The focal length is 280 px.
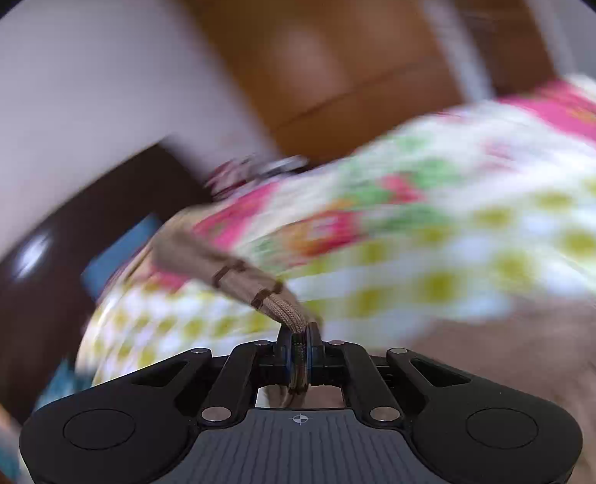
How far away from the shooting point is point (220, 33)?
184.2cm

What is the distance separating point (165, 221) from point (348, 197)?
91.4cm

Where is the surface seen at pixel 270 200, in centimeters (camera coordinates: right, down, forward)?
(-11.1, -16.9, 116.2)

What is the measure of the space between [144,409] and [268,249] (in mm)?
639

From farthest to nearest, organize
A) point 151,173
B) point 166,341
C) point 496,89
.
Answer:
point 496,89 > point 151,173 > point 166,341

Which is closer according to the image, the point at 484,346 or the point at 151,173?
the point at 484,346

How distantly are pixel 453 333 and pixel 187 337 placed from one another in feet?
1.887

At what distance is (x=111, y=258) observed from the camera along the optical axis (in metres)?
0.949

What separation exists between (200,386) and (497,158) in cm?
63.6

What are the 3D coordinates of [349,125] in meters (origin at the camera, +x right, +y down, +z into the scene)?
(0.393, -0.905, 2.065)

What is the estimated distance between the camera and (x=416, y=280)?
392 millimetres

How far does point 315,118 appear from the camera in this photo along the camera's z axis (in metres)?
2.116

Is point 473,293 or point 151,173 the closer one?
point 473,293

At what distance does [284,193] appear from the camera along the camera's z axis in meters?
1.122

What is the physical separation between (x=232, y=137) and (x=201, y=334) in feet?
6.043

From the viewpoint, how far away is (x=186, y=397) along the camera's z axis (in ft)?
0.203

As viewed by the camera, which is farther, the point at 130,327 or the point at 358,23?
the point at 358,23

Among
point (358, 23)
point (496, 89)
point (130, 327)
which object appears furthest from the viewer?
point (496, 89)

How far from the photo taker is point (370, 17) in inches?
58.85

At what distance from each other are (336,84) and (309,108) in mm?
302

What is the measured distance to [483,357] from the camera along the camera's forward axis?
24.1 cm

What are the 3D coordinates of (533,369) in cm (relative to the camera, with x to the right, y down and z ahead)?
(22.8, 11.8, 18.6)

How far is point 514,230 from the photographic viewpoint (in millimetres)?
330
